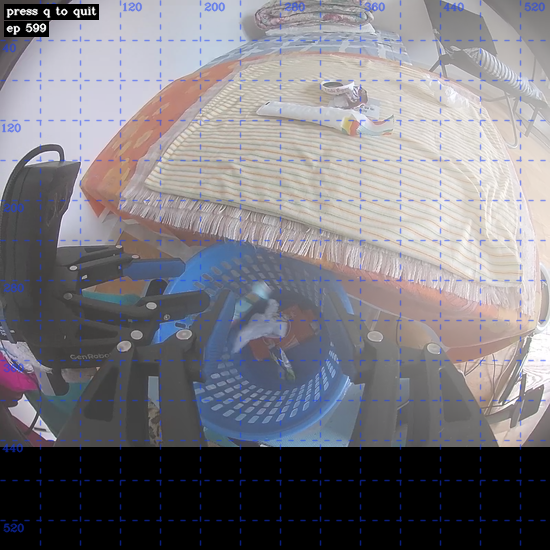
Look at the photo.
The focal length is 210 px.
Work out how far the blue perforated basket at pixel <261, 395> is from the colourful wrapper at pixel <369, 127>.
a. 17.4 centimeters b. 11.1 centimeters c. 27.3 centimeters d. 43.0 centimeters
d.
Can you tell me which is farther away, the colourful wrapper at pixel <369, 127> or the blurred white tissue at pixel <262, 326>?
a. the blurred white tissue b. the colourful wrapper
a.
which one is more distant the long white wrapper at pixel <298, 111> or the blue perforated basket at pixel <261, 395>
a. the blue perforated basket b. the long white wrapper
a.
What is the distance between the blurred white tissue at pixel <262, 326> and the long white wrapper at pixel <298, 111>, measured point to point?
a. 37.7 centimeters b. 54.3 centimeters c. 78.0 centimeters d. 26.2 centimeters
a.
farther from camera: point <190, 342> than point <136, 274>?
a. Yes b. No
b.
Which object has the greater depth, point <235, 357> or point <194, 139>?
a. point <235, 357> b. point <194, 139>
a.
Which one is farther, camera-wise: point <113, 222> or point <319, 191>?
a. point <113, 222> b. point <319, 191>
a.
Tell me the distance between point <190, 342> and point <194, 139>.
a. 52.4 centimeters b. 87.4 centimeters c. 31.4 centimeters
c.
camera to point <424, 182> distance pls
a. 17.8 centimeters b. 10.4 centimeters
a.
